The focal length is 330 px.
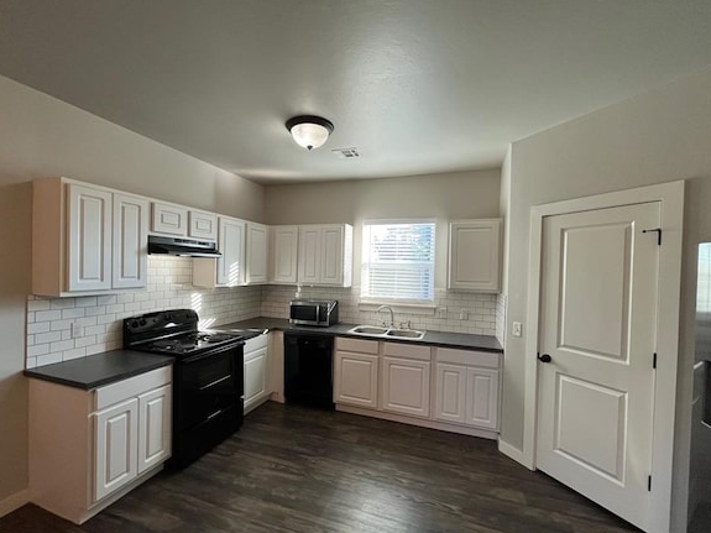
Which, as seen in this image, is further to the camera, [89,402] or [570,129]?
[570,129]

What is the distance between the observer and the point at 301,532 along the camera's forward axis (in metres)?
1.97

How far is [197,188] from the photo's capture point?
3543 mm

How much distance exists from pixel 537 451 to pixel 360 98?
121 inches

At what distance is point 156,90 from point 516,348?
344 cm

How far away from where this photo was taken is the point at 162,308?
3133 mm

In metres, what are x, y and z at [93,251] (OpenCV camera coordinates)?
(-1.83, -0.10, 2.19)

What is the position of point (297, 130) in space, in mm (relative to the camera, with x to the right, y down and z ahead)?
(-455, -1048, 2517)

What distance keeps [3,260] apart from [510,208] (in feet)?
12.5

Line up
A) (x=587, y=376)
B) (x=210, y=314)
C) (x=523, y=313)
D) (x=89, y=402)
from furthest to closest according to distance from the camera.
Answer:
(x=210, y=314)
(x=523, y=313)
(x=587, y=376)
(x=89, y=402)

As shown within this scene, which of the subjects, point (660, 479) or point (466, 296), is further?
point (466, 296)

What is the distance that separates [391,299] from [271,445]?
214 centimetres

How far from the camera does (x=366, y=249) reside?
4352 millimetres

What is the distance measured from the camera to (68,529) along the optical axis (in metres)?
1.90

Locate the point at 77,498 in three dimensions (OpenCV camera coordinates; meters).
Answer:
(-1.75, 1.46, 1.93)

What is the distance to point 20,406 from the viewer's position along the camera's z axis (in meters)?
2.04

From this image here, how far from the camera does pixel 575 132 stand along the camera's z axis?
100 inches

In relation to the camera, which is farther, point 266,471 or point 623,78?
point 266,471

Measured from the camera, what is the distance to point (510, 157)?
10.0 feet

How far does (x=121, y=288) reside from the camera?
2.39 meters

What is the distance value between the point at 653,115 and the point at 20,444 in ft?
15.1

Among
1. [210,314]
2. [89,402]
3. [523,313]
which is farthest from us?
[210,314]

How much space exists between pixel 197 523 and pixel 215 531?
149 mm
